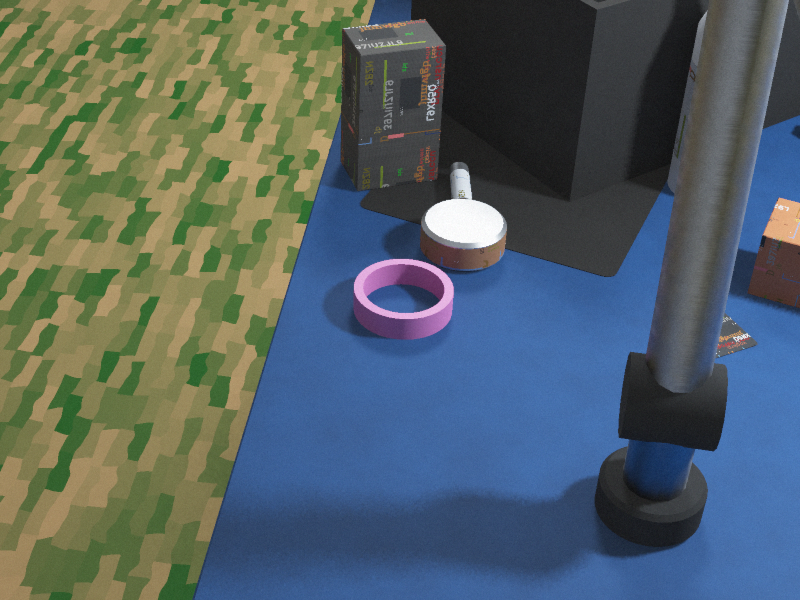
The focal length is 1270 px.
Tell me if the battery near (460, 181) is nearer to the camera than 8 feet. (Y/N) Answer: Y
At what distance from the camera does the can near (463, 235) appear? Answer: about 4.1 feet
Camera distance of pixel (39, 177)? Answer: about 8.3 feet
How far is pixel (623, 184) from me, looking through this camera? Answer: about 4.5 feet
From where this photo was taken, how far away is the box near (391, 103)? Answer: about 4.3 feet
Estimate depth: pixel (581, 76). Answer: about 4.2 feet
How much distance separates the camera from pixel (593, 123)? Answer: about 4.3 feet
